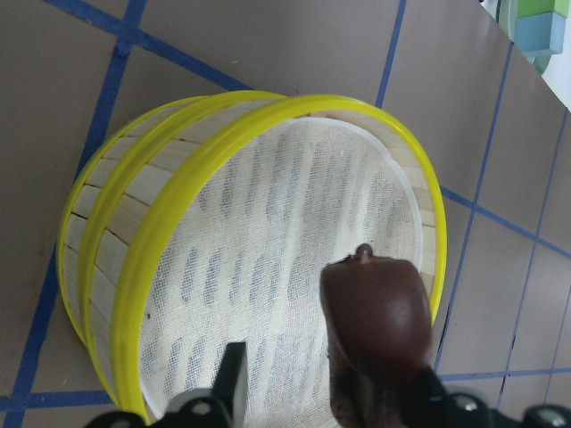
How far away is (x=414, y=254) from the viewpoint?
297 millimetres

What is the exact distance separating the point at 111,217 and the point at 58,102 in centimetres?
9.9

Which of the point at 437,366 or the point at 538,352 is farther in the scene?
the point at 538,352

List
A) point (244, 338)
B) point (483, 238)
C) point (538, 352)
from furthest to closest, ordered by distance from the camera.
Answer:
point (538, 352) → point (483, 238) → point (244, 338)

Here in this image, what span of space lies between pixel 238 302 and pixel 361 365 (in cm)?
10.9

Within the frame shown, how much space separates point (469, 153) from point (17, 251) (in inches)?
19.80

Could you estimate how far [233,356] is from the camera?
14.2 cm

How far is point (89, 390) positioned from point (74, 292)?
0.090 m

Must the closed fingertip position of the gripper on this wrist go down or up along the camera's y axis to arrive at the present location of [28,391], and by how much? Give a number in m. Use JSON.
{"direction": "down", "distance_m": 0.051}

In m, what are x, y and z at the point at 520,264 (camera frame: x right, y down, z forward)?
(0.382, 0.085, 0.680)

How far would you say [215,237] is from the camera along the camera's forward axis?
0.218m

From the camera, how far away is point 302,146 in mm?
240

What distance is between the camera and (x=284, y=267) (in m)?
0.251

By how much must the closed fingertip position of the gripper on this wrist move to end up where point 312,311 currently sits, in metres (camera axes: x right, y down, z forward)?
(0.004, 0.006, 0.112)

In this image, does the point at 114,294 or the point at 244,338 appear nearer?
the point at 114,294

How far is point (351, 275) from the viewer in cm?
14.2

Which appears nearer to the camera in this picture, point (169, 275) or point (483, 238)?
point (169, 275)

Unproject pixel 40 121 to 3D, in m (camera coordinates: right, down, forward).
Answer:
(-0.144, -0.053, 0.238)

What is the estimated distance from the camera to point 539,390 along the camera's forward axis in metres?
0.812

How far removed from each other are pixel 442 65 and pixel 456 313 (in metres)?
0.325

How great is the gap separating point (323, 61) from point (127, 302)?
0.917 ft

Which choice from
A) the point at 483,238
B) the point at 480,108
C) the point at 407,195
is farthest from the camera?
the point at 483,238

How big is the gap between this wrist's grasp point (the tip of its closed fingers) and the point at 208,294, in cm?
8.4

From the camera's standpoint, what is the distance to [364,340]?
0.139 metres

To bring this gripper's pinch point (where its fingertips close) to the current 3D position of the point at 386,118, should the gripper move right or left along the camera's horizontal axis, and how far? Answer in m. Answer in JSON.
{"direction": "right", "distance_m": 0.043}

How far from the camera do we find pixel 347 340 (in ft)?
0.464

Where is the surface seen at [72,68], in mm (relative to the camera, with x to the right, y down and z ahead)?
(-129, -86, 245)
